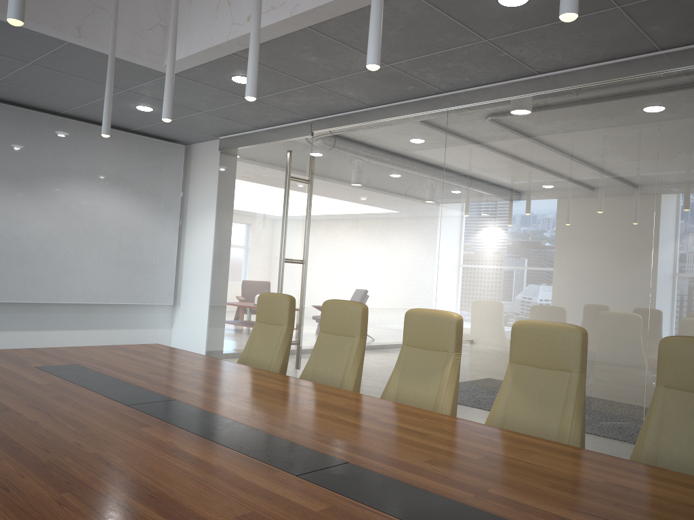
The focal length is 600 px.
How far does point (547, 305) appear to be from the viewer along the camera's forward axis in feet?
17.1

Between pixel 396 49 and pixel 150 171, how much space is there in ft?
16.9

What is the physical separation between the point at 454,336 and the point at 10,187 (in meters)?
6.34

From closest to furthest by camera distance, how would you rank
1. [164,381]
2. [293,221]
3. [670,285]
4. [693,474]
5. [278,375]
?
1. [693,474]
2. [164,381]
3. [278,375]
4. [670,285]
5. [293,221]

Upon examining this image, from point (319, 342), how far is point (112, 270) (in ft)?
16.6

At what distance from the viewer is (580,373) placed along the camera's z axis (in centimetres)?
323

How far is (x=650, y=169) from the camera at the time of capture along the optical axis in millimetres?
4718

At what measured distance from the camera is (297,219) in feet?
24.8

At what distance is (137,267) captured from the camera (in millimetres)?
8806

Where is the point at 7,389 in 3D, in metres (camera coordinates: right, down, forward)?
(-1.72, 0.66, 3.04)

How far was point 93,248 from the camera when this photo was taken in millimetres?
8333

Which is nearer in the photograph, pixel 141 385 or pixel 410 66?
pixel 141 385

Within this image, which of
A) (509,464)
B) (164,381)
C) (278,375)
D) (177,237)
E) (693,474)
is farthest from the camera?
(177,237)

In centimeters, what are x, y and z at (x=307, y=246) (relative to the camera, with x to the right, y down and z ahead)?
(-49, -16, 740)

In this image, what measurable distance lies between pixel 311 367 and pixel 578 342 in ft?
6.62

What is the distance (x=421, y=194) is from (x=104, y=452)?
462cm

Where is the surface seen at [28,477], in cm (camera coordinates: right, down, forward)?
(-99, 67, 186)

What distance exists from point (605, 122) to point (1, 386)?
185 inches

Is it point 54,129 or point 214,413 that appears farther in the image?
point 54,129

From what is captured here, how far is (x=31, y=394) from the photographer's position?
2.97 m

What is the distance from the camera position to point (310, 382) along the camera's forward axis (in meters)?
3.80

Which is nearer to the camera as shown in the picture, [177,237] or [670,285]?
[670,285]

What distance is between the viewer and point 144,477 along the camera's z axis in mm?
1920
